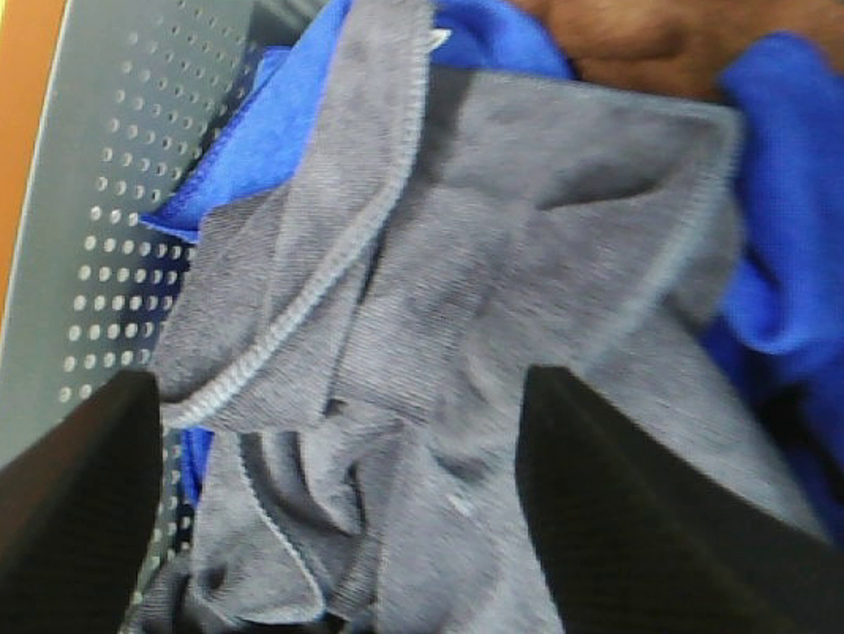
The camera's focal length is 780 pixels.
Quick check: fingertips to the grey perforated basket located at (x=136, y=190), along the approach axis, how far? No need to be exact. Tell me briefly.
Answer:
Something like 16 centimetres.
how far is the hand from the bright blue cloth located at (x=783, y=190) at the finger tips
No need to be exact. Answer in a sentence.
Answer:
The gap is 18 centimetres.
Does the robot need to move its hand up or down, as its camera sees things, to point at the brown cloth located at (x=626, y=11)? Answer in a sentence.
Answer:
Shift up, then it points at the brown cloth located at (x=626, y=11).
In gripper-forward terms, how far away is the grey-lavender towel located at (x=467, y=318) from the tips? No need to be exact. Tell me briefly.
Answer:
About 10 centimetres.
Robot self-check: advance 10 centimetres in gripper direction; still short of the brown cloth located at (x=626, y=11)? (Y/N)
Answer:
Y
What direction, left or right, puts the gripper in line with the grey perforated basket located at (x=136, y=190)? Tell me briefly.
Answer:
Hmm, left.
Before grasping the brown cloth located at (x=626, y=11), does the gripper need to go left? (Y/N)
Answer:
N
